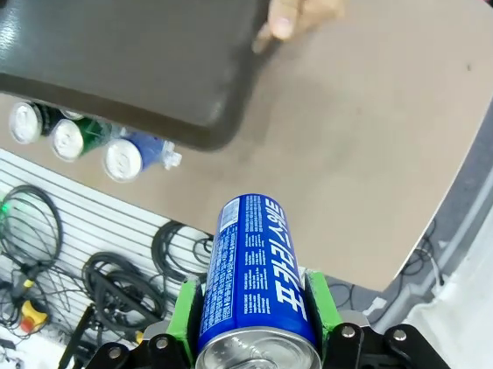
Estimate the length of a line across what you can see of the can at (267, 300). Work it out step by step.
Actual span: about 4.1 cm
Edges: (205, 292), (304, 305)
Span in the image = sqrt((304 - 205)^2 + (305 - 292)^2) = 100 px
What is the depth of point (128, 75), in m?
0.300
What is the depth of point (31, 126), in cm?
30.1
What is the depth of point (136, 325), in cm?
75.9
